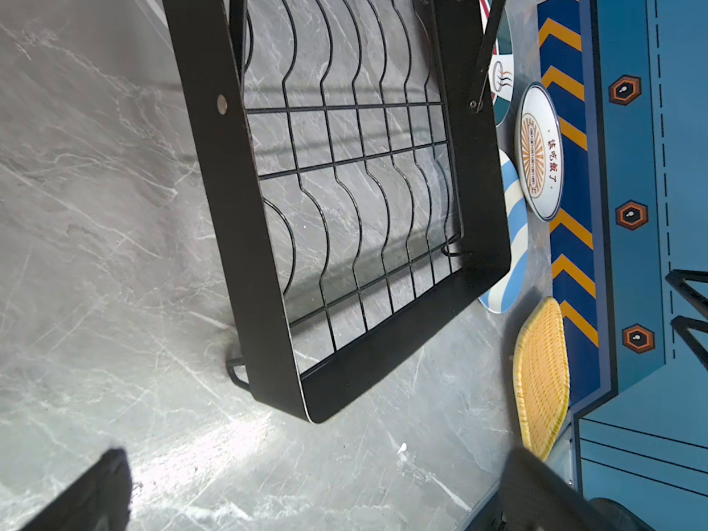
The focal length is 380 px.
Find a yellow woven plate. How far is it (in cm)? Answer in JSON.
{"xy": [540, 362], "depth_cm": 56.1}
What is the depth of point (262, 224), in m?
0.18
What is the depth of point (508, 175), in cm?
53.6
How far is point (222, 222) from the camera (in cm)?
20.1
